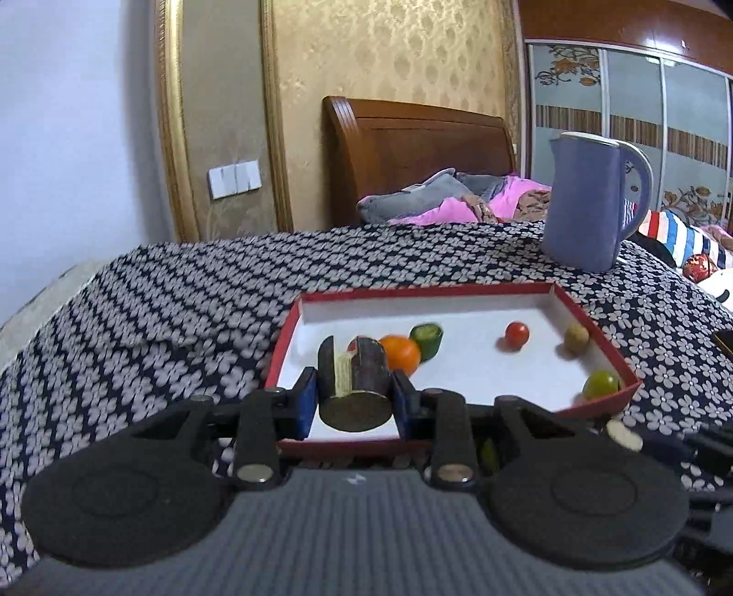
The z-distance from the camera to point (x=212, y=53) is 0.778 m.
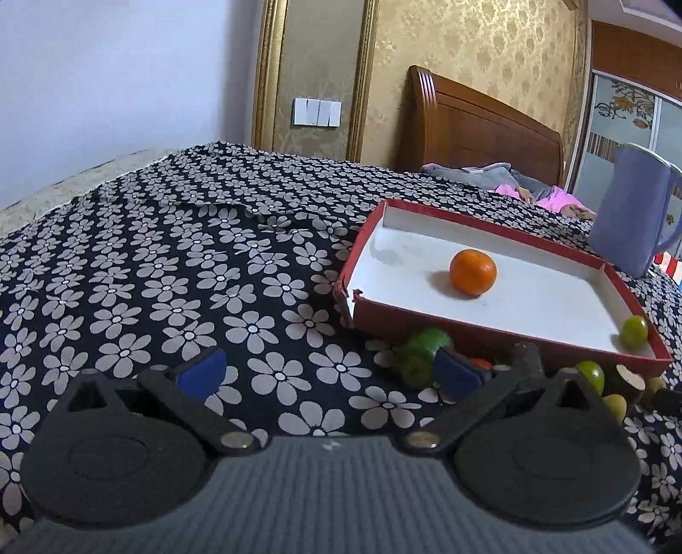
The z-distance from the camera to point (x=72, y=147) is 0.644 m.
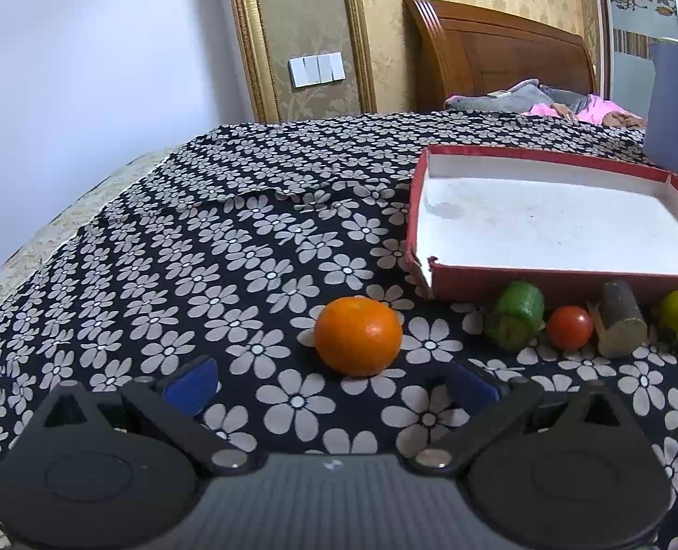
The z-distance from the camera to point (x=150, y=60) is 0.704 m.
